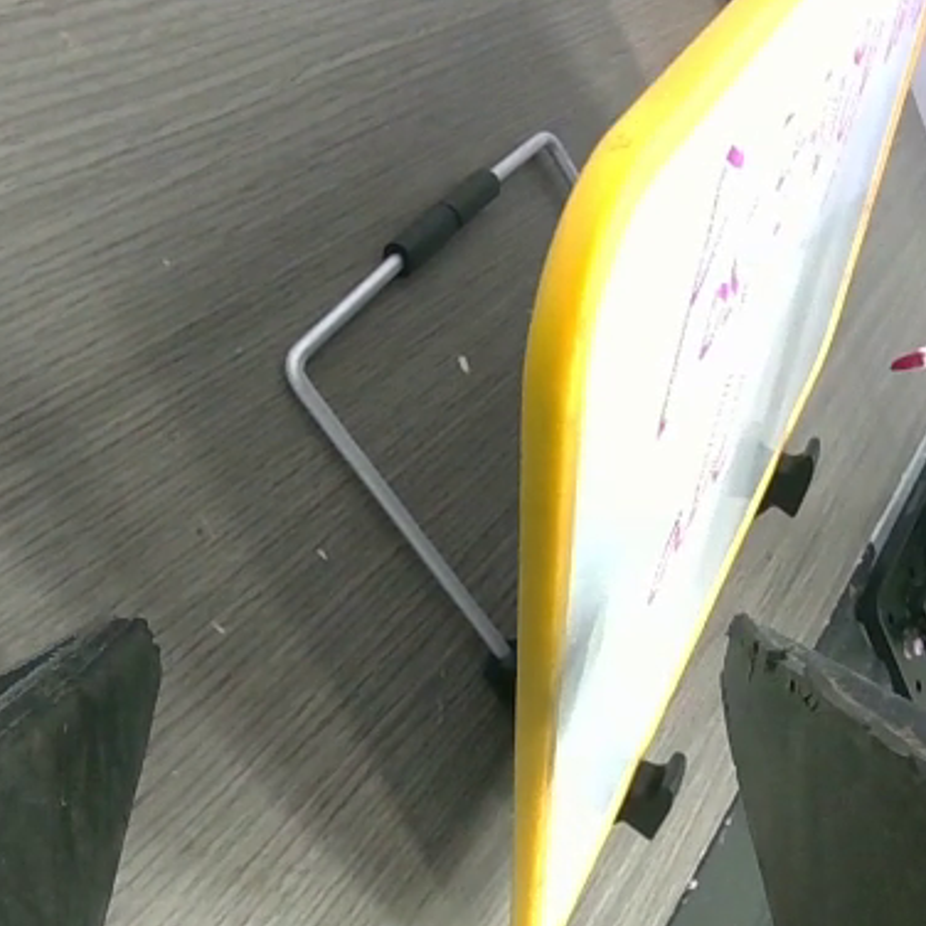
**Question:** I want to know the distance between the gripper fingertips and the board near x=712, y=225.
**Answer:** About 7.4 centimetres.

